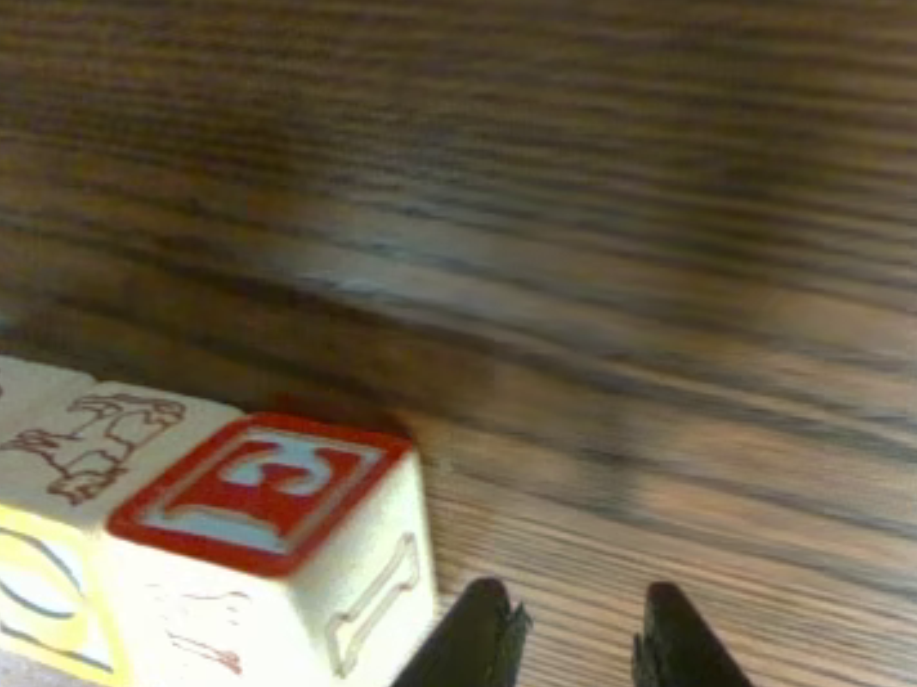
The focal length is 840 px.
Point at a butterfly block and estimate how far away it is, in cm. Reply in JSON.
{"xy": [271, 559], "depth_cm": 9.6}
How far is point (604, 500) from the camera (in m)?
0.111
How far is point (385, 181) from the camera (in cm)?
10.2
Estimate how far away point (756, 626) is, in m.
0.110
